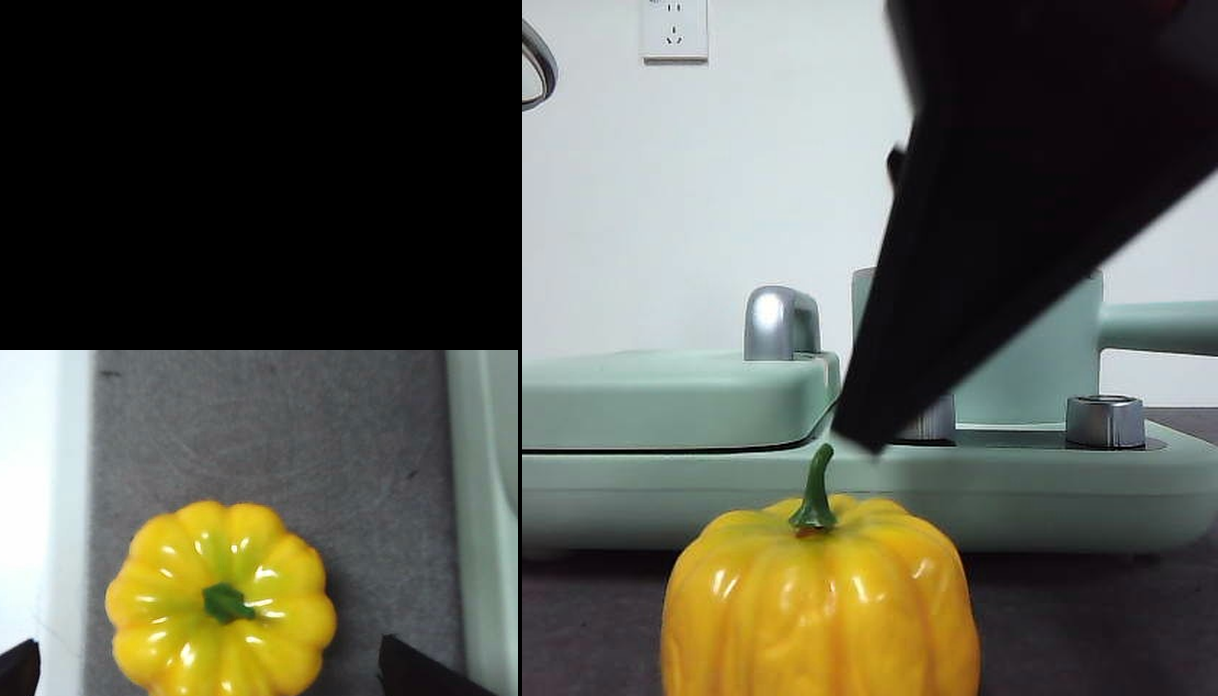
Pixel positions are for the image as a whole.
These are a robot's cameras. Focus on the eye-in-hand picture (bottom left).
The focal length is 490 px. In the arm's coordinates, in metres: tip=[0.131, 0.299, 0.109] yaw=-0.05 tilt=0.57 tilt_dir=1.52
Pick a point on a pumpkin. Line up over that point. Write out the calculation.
Pumpkin: at (221, 616)
Where the gripper would land: (211, 650)
Gap right in the picture: about 0.003 m
Gap up in the picture: about 0.011 m
Picture right, in the arm's axes = (cos(yaw), sin(yaw)) = (cos(-0.05), sin(-0.05)) = (0.999, -0.050)
Picture up, in the arm's axes = (-sin(yaw), cos(yaw)) = (0.050, 0.999)
Move = gap right * picture right + gap up * picture up = 0.003 * (0.999, -0.050) + 0.011 * (0.050, 0.999) = (0.004, 0.011) m
Target = tip + move = (0.131, 0.299) + (0.004, 0.011) = (0.135, 0.310) m
Length of the move = sqrt(0.004^2 + 0.011^2) = 0.012 m
Lined up already (within 0.02 m)? 0.012 < 0.02, so yes
